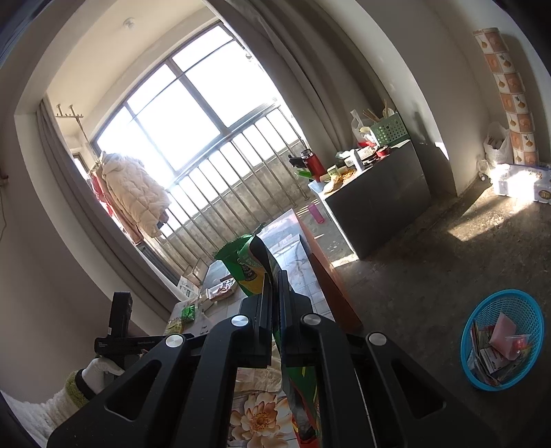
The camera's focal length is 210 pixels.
Query: distance from camera to the surface at 197,267? Give it in centimeters. Answer in a sentence.
Result: The surface at 197,267 sits about 227 centimeters away.
Query: Checking: how far is the surface at 186,106 from my camera right now? Give it in centimeters. Tell me briefly.
Result: Close to 194 centimeters.
Query: 63 centimeters: is the surface at 377,264 farther than that from the camera?
Result: Yes
Query: In three-dimensional space, how far apart are the surface at 186,106 and the surface at 91,247? Give it in centimeters. Tell me briefly.
Result: 175 centimeters or so.
Query: Please give distance of the surface at 282,157 from the surface at 247,203. Give it in centimeters. Tell me briefly.
Result: Around 63 centimeters, point to point.
Query: Tell me: the surface at 247,203 or the surface at 91,247, which is nearer the camera? Answer in a sentence.
Result: The surface at 91,247 is closest.
Query: Depth estimate for the surface at 282,157, please. Give it in centimeters. Answer in a sentence.
Result: The camera is 212 centimeters from the surface at 282,157.
